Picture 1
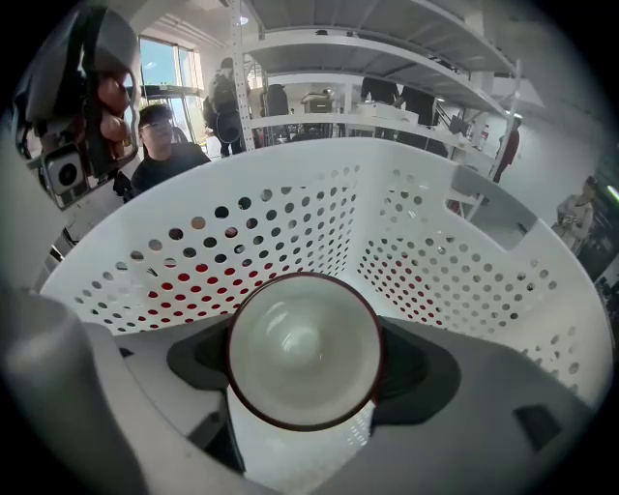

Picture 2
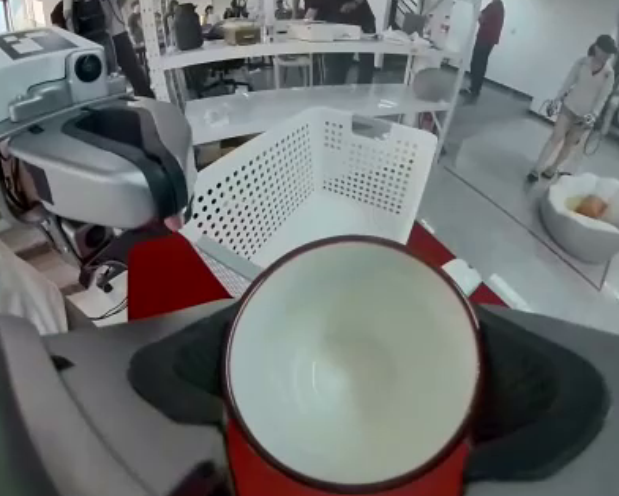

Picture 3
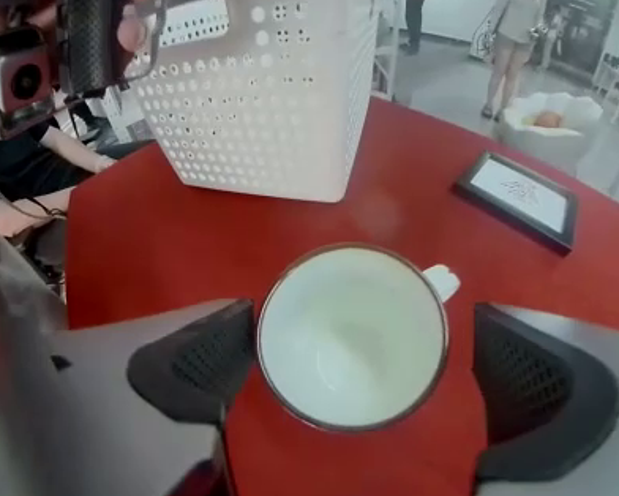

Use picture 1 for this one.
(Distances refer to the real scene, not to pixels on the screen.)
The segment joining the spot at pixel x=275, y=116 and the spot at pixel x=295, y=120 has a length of 0.113 m.
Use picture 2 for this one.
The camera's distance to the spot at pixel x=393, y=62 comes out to 3.505 m.
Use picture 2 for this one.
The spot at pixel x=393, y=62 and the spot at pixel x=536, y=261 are 4.394 m apart.
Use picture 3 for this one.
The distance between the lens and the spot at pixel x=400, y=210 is 0.252 m.
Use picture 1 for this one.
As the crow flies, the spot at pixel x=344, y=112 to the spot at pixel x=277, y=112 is 0.428 m.
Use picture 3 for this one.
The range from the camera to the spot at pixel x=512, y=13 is 0.933 m.
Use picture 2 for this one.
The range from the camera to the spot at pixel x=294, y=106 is 1.292 m.
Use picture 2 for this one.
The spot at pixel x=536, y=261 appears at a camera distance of 1.265 m.
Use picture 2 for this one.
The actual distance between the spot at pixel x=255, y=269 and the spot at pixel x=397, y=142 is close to 0.344 m.
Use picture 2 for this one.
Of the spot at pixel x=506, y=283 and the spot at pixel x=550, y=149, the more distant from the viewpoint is the spot at pixel x=550, y=149.
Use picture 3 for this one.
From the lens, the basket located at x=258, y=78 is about 0.151 m away.
